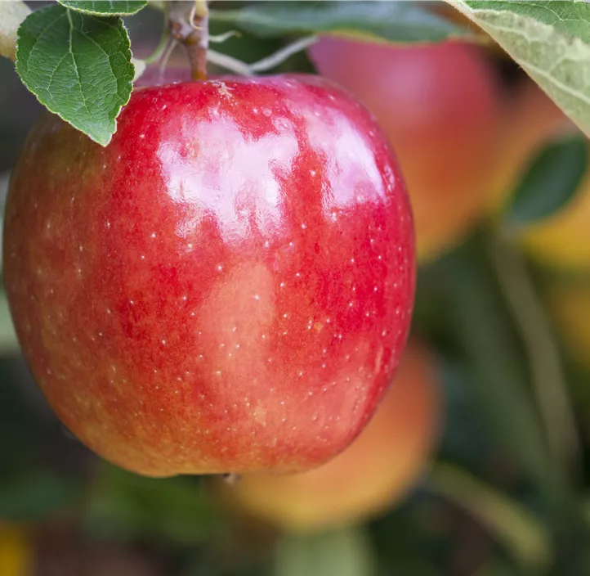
<question>Do you know how wide the red apple located at (213, 276) is?</question>
<answer>The width of the red apple located at (213, 276) is 7.8 cm.</answer>
<question>Would you say the red apple located at (213, 276) or the apple located at (428, 123) is farther from the camera?</question>
<answer>Of the red apple located at (213, 276) and the apple located at (428, 123), the one sitting further away is the apple.</answer>
